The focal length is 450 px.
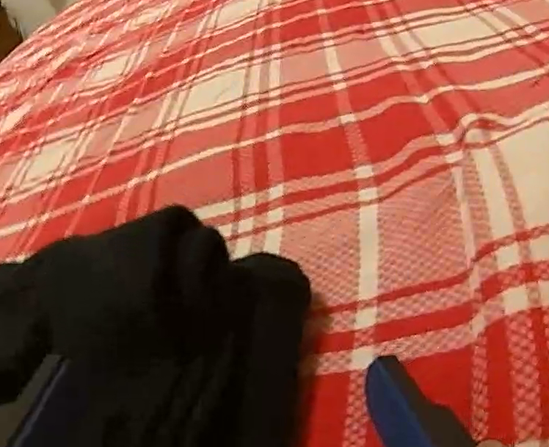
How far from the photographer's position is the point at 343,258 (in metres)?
0.149

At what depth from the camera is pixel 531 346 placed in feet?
0.296

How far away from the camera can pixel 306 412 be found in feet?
0.384

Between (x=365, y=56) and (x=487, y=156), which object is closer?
(x=487, y=156)

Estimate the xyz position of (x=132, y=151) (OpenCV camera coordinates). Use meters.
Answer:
(-0.086, -0.045, 0.264)

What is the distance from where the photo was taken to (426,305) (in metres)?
0.123

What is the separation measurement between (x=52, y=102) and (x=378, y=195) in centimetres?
40.1

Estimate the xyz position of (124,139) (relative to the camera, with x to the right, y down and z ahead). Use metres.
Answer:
(-0.099, -0.057, 0.284)

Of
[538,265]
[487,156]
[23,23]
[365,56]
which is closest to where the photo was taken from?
[538,265]

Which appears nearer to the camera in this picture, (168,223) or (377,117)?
(168,223)

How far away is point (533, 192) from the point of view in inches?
4.62

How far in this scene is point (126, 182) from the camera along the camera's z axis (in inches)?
9.42

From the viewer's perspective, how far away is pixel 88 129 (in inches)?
12.87

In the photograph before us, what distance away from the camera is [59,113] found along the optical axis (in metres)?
0.390

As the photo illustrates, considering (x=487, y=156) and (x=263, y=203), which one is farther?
(x=263, y=203)

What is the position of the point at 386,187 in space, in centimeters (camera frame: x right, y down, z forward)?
(4.1, -1.3, 16.1)

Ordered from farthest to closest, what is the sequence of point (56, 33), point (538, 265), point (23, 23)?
1. point (23, 23)
2. point (56, 33)
3. point (538, 265)

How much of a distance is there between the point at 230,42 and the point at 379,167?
217 millimetres

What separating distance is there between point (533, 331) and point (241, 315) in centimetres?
8.2

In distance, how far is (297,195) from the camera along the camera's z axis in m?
0.178

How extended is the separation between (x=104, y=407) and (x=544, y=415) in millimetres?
118

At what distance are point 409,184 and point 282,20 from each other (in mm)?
227

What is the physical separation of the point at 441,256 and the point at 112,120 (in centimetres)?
26.9
